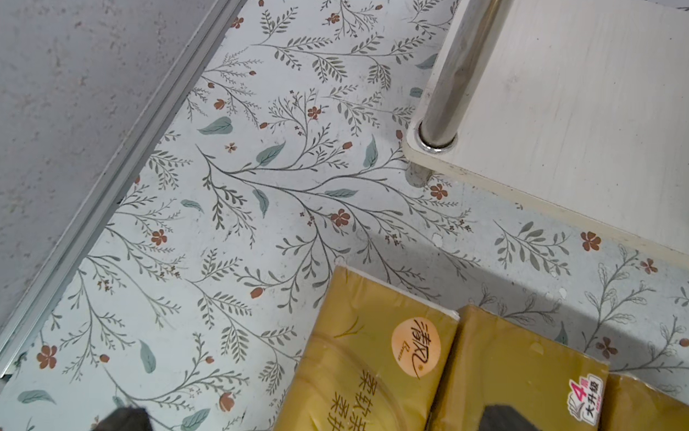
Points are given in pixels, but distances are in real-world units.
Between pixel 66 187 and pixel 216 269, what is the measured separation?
177 mm

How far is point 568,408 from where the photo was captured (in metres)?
0.211

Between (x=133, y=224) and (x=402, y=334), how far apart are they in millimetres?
252

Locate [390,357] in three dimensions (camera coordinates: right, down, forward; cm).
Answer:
(2.6, 7.7, 21.6)

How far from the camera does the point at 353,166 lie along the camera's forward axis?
341 millimetres

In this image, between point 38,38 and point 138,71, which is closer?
point 38,38

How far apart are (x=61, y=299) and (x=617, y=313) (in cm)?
45.0

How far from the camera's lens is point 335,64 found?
0.379 meters

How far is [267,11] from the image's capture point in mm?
401

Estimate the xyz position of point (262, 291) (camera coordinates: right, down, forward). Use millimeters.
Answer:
(-69, 59, 304)

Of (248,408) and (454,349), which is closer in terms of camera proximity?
(454,349)

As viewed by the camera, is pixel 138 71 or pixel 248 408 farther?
pixel 138 71

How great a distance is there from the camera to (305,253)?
31.5cm

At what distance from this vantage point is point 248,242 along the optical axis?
317 mm

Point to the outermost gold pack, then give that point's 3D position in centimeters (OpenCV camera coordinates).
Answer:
[364, 382], at (1.0, 8.9, 21.0)

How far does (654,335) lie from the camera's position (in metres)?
0.294

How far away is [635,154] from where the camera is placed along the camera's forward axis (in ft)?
0.888

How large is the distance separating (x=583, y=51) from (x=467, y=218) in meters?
0.148
